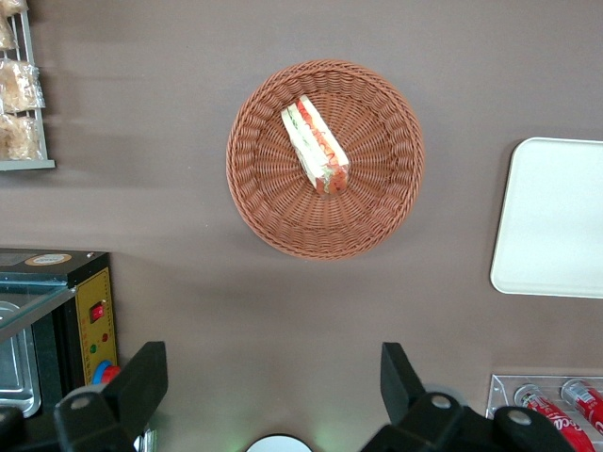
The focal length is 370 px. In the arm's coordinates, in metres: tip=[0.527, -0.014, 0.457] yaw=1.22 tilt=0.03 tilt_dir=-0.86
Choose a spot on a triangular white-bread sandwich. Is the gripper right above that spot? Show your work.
Triangular white-bread sandwich: pixel (316, 146)
Going straight down, the gripper lands at: (298, 211)
Error right in the picture ~ 0.027 m
Error up in the picture ~ 0.100 m
Picture right, in the arm's axes = (cos(yaw), sin(yaw)) = (cos(1.22), sin(1.22)) = (0.344, 0.939)
Picture up, in the arm's axes = (-sin(yaw), cos(yaw)) = (-0.939, 0.344)
Move = error right * picture right + error up * picture up = 0.027 * (0.344, 0.939) + 0.100 * (-0.939, 0.344) = (-0.085, 0.060) m
Target = tip + move = (0.527, -0.014) + (-0.085, 0.060) = (0.442, 0.046) m
Distance to move = sqrt((-0.085)**2 + 0.060**2) = 0.104 m
Lined up (within 0.02 m)? 0.104 >= 0.02, so no
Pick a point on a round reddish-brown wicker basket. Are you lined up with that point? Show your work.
Round reddish-brown wicker basket: pixel (283, 221)
Going straight down, the gripper lands at: (298, 211)
Error right in the picture ~ -0.025 m
Error up in the picture ~ -0.017 m
Picture right, in the arm's axes = (cos(yaw), sin(yaw)) = (cos(1.22), sin(1.22)) = (0.344, 0.939)
Picture up, in the arm's axes = (-sin(yaw), cos(yaw)) = (-0.939, 0.344)
Move = error right * picture right + error up * picture up = -0.025 * (0.344, 0.939) + (-0.017) * (-0.939, 0.344) = (0.007, -0.029) m
Target = tip + move = (0.527, -0.014) + (0.007, -0.029) = (0.534, -0.043) m
Distance to move = sqrt(0.007**2 + (-0.029)**2) = 0.030 m
Lined up (within 0.02 m)? 0.030 >= 0.02, so no
